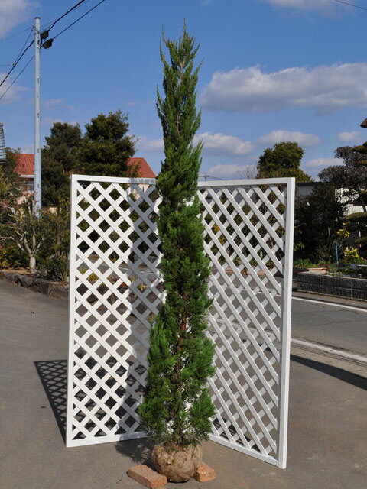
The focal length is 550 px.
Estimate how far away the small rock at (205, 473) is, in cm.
414.8
